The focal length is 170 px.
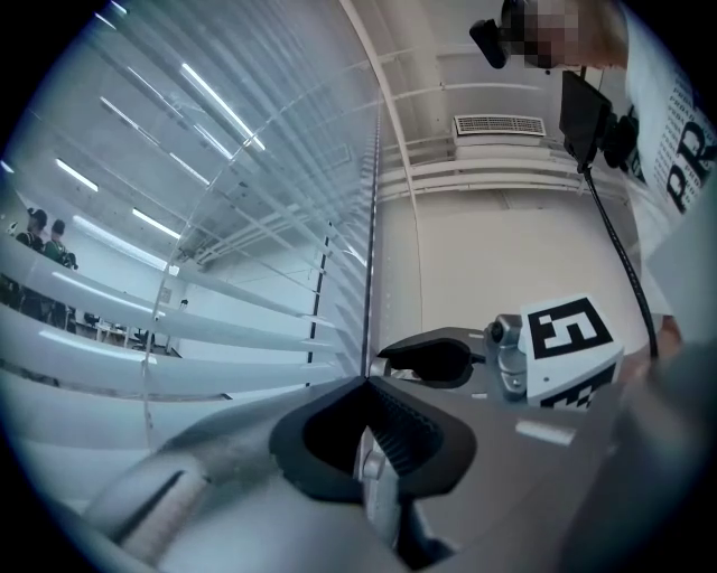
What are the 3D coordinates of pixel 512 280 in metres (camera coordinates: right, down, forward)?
(1.522, -0.077, 1.371)

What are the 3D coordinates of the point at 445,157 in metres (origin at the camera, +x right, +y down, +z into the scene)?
(1.039, -1.625, 1.659)

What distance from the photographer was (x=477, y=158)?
4.250ft

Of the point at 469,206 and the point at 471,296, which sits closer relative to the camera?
the point at 471,296

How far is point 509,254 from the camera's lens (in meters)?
1.453

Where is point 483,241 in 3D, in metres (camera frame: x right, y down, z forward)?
(1.347, -0.519, 1.599)

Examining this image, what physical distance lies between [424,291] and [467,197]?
1443 mm

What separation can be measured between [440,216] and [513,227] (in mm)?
895

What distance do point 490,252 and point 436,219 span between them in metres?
0.726

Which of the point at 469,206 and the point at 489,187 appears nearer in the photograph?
the point at 489,187

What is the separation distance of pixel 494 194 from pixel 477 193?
23.5 centimetres

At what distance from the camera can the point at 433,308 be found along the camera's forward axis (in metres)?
1.554

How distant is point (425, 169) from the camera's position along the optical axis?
4.768ft

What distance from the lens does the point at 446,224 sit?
1804 millimetres

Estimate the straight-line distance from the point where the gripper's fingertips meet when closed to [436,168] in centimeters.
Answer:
197.7

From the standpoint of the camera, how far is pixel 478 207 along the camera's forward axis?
1.738 metres

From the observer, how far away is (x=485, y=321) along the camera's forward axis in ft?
4.437

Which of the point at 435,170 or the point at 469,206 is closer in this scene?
the point at 435,170

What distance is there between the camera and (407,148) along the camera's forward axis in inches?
65.13

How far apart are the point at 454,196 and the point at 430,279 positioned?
125.0 centimetres

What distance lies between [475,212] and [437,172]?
69.5cm

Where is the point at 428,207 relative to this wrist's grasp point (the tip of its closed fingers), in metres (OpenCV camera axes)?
(0.849, -1.083, 1.849)

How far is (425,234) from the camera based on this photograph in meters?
1.846
